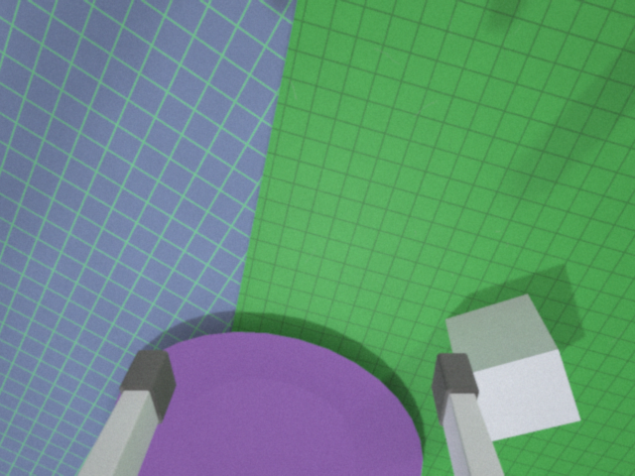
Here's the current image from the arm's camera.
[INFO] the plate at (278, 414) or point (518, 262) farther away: plate at (278, 414)
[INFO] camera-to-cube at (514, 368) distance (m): 0.27
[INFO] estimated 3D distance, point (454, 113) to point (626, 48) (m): 0.10
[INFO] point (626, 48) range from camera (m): 0.24
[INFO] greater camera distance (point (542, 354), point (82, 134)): point (82, 134)
